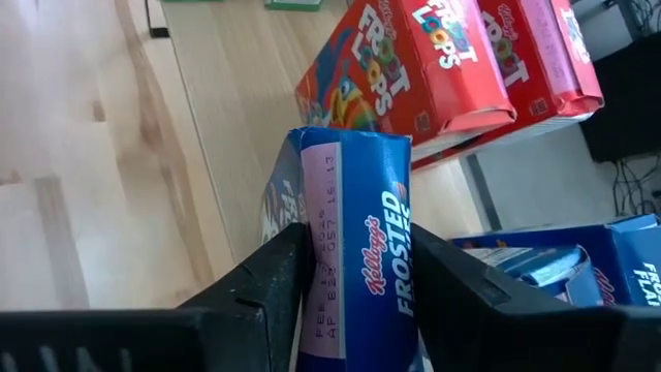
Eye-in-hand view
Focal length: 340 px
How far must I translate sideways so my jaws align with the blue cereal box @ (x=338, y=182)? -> Left by 0.8 cm
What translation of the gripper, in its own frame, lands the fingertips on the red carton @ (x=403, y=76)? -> Right by 1.9 cm, then up by 4.9 cm, then forward by 4.5 cm
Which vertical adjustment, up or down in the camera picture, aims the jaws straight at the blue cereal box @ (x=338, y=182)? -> Up
